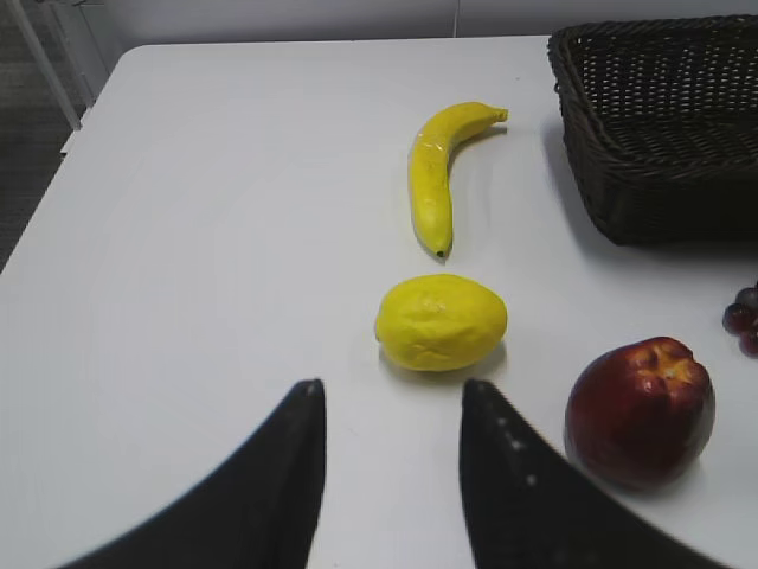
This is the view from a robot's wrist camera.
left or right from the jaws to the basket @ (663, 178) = right
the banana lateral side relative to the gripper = right
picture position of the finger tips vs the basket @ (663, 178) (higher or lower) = lower
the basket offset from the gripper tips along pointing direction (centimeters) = 26.1
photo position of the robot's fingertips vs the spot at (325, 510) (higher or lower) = higher
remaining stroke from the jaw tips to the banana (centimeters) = 37.7
